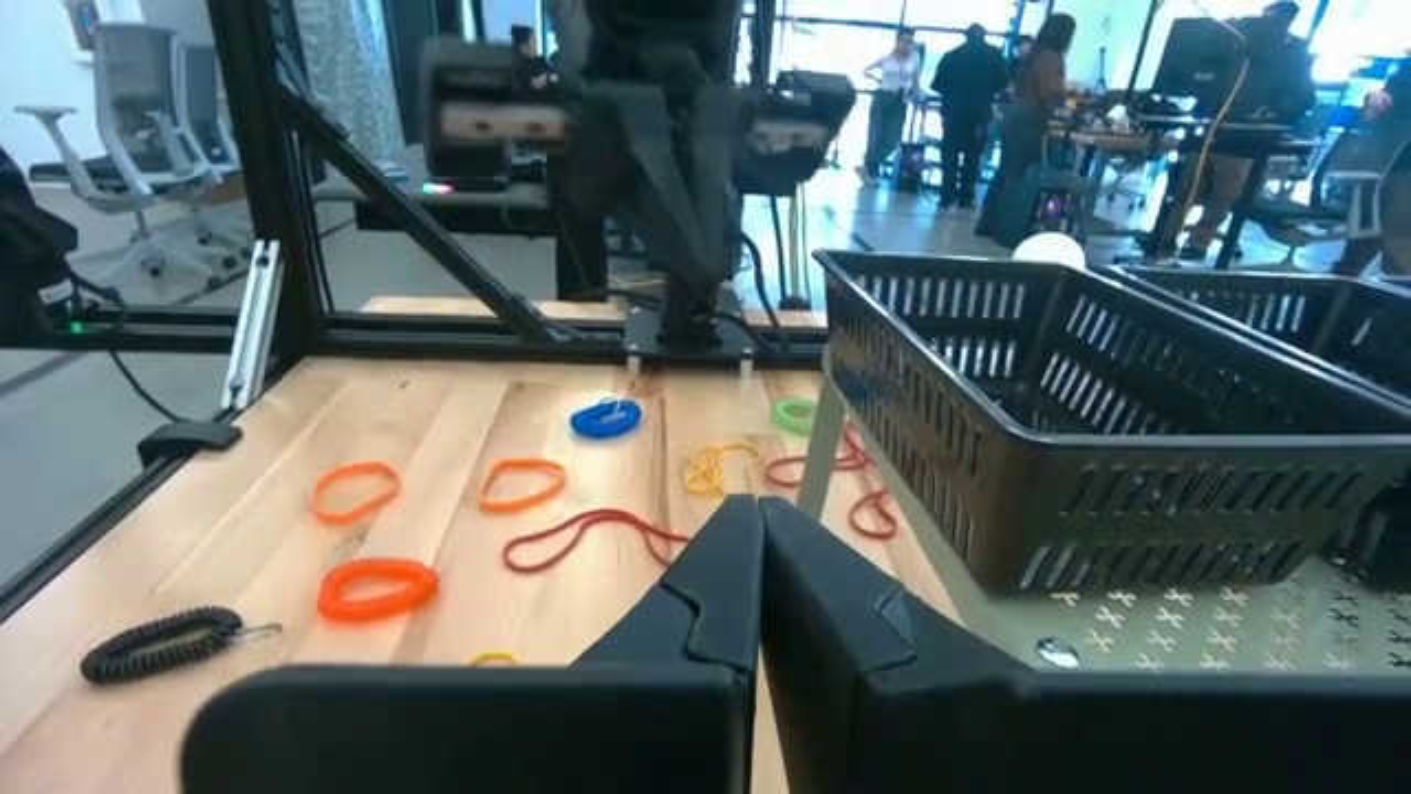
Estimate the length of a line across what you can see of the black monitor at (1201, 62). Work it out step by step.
True size ~ 34.8 cm
Edge pixels: (1164, 50), (1237, 74)
Size in the image = sqrt((1237 - 1164)**2 + (74 - 50)**2) = 77 px
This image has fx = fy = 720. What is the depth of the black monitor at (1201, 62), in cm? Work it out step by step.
Depth = focal length * true size / size in the image = 720 * 34.8 / 77 = 325.4 cm
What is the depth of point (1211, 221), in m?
3.554
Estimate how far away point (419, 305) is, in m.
0.777
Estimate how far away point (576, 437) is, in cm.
55.3
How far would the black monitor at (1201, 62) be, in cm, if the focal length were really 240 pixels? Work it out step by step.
Depth = focal length * true size / size in the image = 240 * 34.8 / 77 = 108.5 cm
